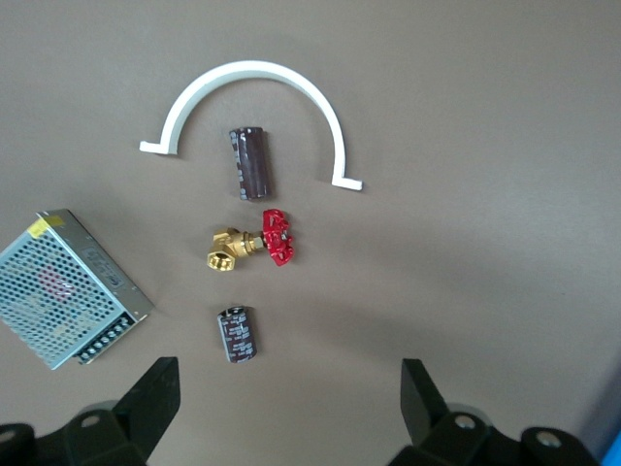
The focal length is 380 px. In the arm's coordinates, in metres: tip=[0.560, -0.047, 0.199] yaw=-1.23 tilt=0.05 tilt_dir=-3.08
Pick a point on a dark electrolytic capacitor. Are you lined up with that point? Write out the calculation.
Dark electrolytic capacitor: at (246, 140)
Where the gripper would land: (306, 271)
Gap right in the picture ≈ -0.048 m
Gap up in the picture ≈ 0.123 m
Picture right, in the arm's axes = (cos(yaw), sin(yaw)) = (cos(-1.23), sin(-1.23)) = (0.334, -0.942)
Picture up, in the arm's axes = (-sin(yaw), cos(yaw)) = (0.942, 0.334)
Move = gap right * picture right + gap up * picture up = -0.048 * (0.334, -0.942) + 0.123 * (0.942, 0.334) = (0.100, 0.086) m
Target = tip + move = (0.560, -0.047) + (0.100, 0.086) = (0.660, 0.039) m
Distance to move = sqrt(0.100^2 + 0.086^2) = 0.132 m
Lined up (within 0.02 m)? 0.132 >= 0.02, so no
